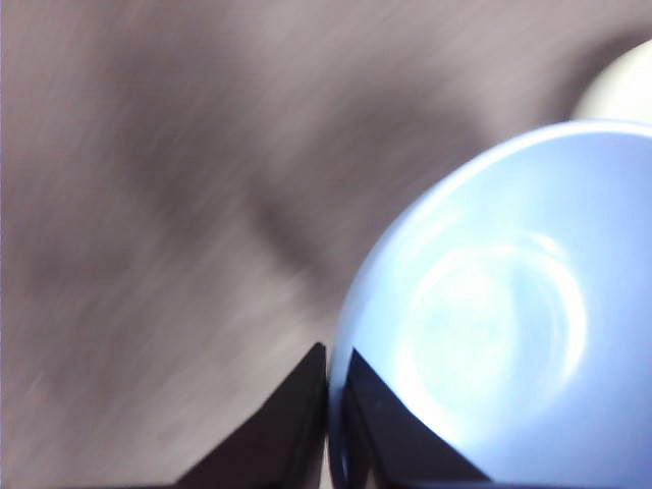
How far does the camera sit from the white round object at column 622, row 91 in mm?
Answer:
262 mm.
